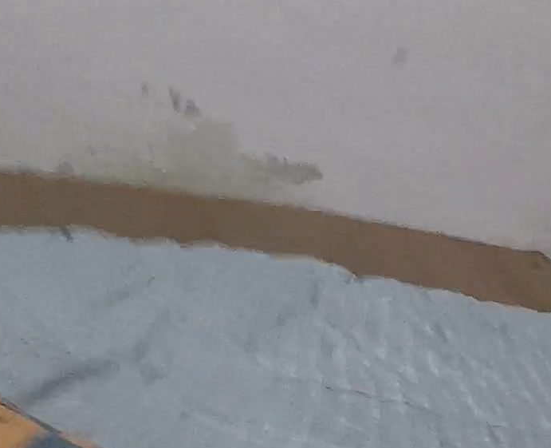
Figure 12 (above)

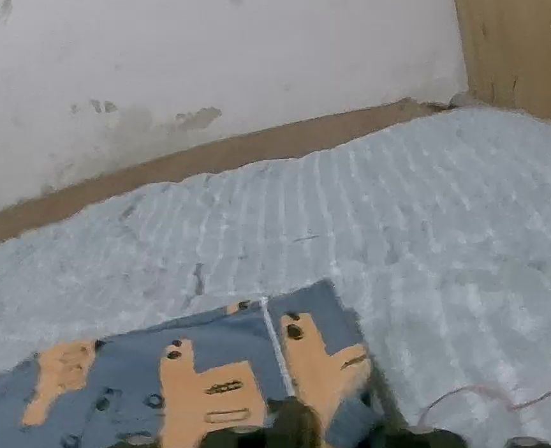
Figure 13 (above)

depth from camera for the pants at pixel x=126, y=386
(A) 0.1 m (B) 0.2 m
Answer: B
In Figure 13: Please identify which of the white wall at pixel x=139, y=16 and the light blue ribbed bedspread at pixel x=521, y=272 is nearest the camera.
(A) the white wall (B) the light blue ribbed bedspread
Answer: B
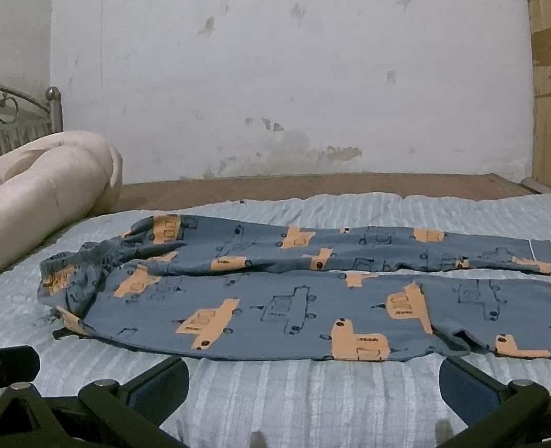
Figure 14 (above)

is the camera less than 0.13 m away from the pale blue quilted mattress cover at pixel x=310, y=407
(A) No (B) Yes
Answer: A
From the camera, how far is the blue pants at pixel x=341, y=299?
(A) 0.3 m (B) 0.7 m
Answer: A
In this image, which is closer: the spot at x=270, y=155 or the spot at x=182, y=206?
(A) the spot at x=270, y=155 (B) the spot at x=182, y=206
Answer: B
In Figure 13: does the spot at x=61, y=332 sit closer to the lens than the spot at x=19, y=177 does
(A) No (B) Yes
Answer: B
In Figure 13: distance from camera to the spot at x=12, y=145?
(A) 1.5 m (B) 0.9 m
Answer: A
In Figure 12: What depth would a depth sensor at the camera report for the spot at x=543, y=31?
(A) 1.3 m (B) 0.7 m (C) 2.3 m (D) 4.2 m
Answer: A
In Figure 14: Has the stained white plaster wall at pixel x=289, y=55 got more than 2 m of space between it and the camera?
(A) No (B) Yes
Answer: A
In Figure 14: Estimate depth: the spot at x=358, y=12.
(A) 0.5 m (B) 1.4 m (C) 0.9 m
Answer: B
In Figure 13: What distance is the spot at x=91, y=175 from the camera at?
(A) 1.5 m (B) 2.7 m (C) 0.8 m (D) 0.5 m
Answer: A
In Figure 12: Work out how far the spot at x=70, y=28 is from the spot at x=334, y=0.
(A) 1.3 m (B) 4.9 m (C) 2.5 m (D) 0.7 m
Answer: D
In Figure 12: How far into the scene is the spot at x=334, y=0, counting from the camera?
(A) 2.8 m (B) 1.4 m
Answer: B
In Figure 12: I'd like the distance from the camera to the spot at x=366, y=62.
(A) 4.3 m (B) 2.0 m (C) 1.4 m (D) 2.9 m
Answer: C
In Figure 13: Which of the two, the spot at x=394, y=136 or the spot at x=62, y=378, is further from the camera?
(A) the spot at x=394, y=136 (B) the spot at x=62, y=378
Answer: A
